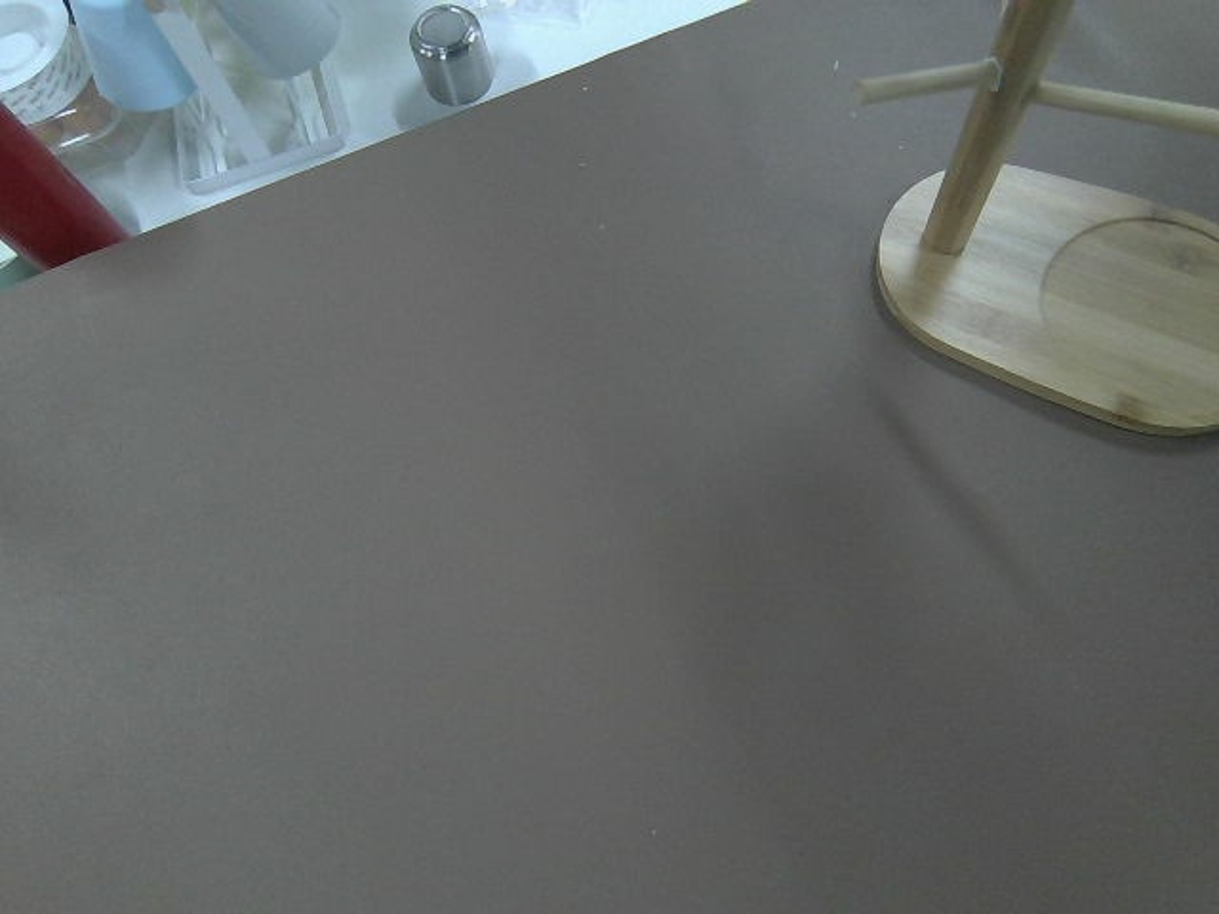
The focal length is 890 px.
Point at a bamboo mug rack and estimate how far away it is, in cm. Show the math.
Location: (1063, 286)
Endpoints: (890, 217), (1195, 217)
Span in pixels = 1195 − 890 = 305 px
Actual span ≈ 16.6 cm
Depth = focal length × actual span ÷ span in pixels = 890 × 16.6 ÷ 305 = 48.4 cm
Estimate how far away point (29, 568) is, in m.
0.483
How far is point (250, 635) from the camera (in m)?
0.456
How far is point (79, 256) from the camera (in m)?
0.617
